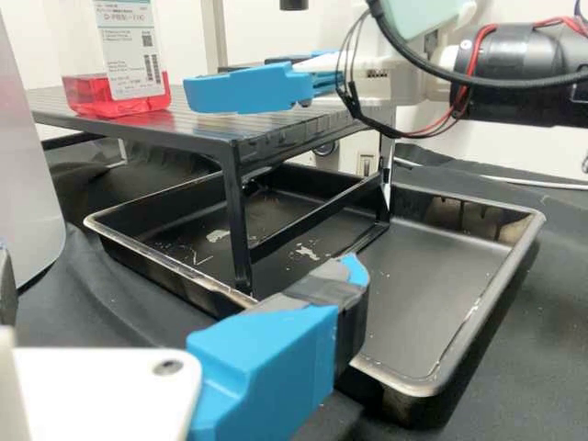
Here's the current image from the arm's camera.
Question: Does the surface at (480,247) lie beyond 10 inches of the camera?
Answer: yes

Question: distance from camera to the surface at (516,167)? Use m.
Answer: ~0.651 metres

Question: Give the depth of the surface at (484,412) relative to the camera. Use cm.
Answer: ~24.2 centimetres

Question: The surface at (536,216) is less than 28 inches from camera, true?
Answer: yes

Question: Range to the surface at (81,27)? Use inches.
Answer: ~12.8 inches

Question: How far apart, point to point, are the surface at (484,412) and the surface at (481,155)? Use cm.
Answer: ~52.6 centimetres

